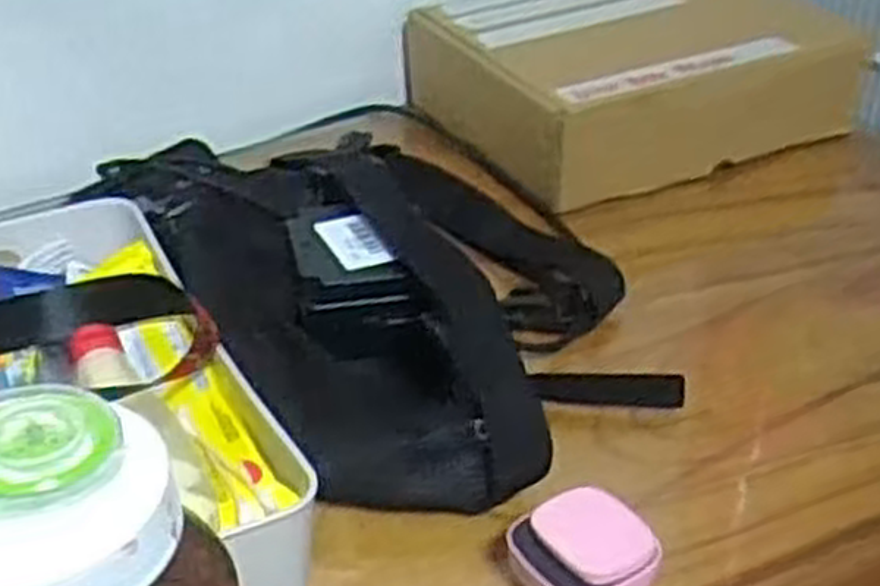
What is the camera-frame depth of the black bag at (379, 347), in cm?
64.0
